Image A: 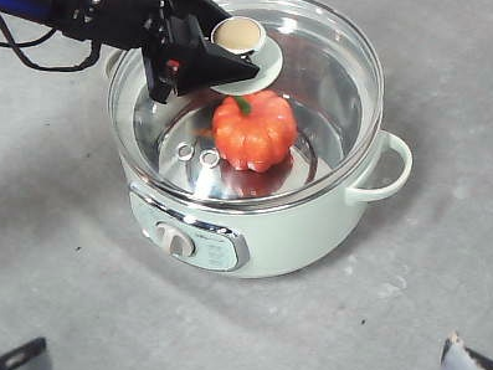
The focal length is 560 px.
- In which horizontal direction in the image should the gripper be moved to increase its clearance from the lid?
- left
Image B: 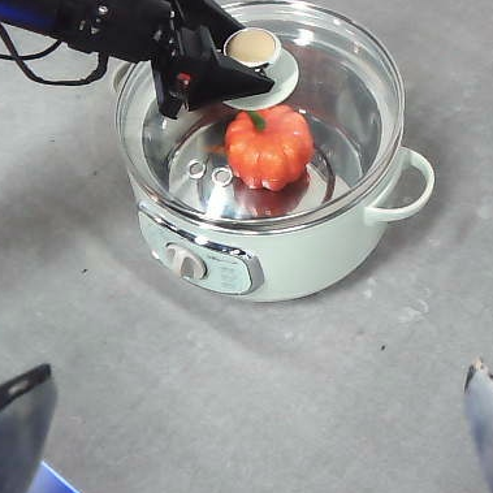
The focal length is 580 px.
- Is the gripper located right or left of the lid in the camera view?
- left
